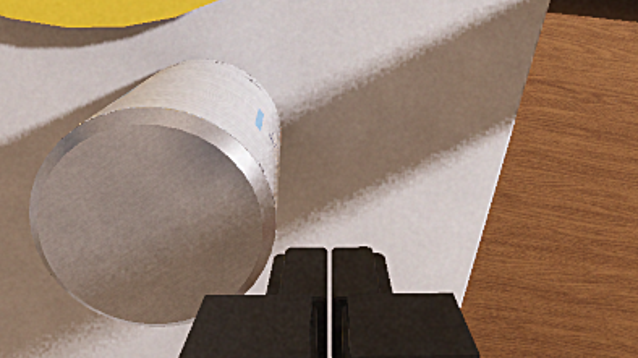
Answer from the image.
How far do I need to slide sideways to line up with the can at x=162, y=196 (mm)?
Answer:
Just about 49 mm left.
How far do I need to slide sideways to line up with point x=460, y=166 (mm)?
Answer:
Just about 71 mm right.
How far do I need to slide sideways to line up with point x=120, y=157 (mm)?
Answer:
Just about 60 mm left.
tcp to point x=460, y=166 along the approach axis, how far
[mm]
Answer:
148 mm from the fingertips.
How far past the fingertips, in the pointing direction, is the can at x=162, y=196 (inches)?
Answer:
Around 1.1 in to go.
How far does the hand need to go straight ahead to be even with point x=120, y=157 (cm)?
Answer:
Roughly 2.6 cm ahead of the tips.
